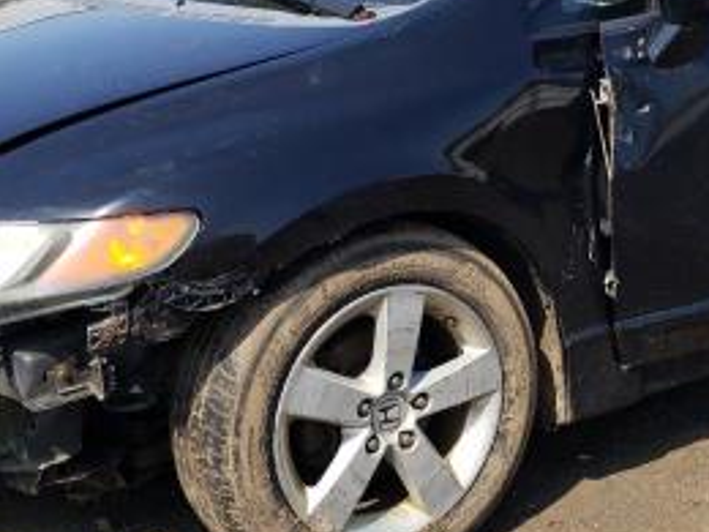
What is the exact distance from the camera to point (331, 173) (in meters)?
3.02

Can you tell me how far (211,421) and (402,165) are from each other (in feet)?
2.14

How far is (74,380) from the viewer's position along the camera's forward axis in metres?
2.88

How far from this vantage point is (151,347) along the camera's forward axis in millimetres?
2956

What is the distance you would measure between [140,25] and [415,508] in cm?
129

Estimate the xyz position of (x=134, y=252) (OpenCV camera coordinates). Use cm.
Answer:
(-41, -2, 286)

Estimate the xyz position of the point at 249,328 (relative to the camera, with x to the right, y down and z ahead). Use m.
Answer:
(-0.21, 0.13, 3.01)

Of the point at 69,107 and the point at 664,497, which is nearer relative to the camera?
the point at 69,107

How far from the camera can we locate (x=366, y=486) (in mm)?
3284

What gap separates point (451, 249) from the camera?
3.22 m

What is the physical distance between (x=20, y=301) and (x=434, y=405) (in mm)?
937

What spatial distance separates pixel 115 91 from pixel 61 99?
113 mm

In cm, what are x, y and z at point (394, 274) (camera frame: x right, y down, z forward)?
(8, 2, 314)

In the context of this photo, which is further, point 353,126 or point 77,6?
point 77,6

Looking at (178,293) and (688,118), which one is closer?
(178,293)

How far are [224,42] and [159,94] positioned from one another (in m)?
0.27

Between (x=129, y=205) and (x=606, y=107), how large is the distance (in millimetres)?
1118

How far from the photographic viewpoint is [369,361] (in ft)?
10.7

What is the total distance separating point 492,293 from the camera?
129 inches

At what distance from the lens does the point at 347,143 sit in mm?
3045

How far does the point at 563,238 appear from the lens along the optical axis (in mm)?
3352
